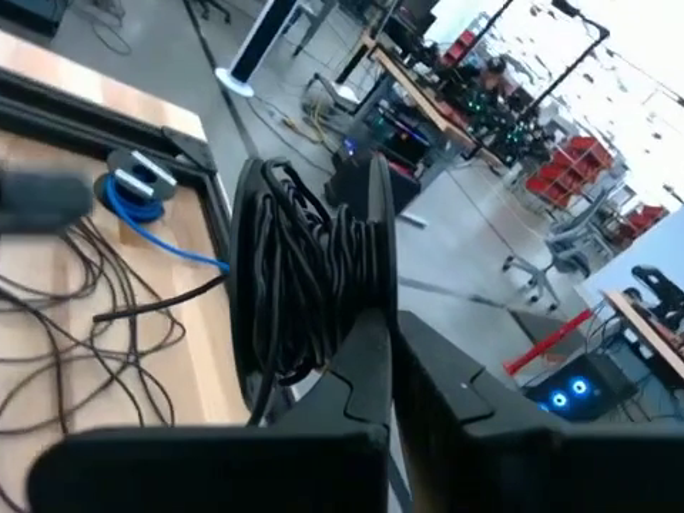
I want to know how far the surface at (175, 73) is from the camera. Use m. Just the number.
2.69
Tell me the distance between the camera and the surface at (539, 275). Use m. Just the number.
4.09
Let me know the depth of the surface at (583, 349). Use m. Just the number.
2.64
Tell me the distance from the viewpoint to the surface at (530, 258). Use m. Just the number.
4.47
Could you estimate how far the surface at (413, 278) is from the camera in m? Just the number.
2.77
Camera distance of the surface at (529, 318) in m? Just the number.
3.63
